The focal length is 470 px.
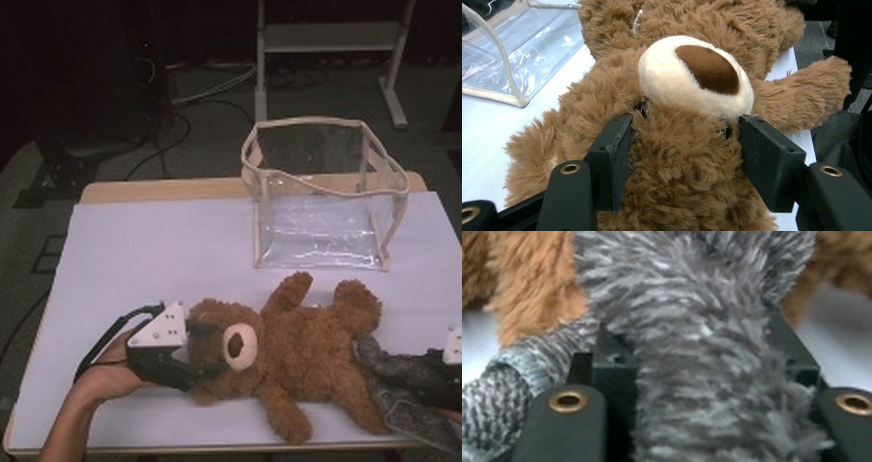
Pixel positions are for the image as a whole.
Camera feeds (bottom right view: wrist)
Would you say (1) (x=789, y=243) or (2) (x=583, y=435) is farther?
(1) (x=789, y=243)

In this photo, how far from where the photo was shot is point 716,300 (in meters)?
0.08

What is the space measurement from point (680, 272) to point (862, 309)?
0.16m

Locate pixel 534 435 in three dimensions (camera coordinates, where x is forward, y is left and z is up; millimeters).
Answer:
(67, 19, -12)

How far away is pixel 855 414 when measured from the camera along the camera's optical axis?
0.240 feet

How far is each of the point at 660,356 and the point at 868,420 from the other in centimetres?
3.2

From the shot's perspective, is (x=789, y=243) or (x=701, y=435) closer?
(x=701, y=435)

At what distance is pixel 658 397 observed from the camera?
0.07m

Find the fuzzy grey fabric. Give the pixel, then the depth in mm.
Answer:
(699, 315), 75 mm

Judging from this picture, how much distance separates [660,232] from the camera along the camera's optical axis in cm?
8.6

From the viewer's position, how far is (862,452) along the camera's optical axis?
0.07m

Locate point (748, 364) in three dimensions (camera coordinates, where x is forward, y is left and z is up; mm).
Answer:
(70, -12, -2)

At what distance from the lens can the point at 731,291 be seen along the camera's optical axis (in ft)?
0.26

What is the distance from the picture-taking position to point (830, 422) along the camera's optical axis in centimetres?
7.1

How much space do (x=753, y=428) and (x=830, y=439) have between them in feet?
0.04

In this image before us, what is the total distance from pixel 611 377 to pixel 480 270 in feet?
0.50

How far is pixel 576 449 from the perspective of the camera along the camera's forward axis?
6.4 cm
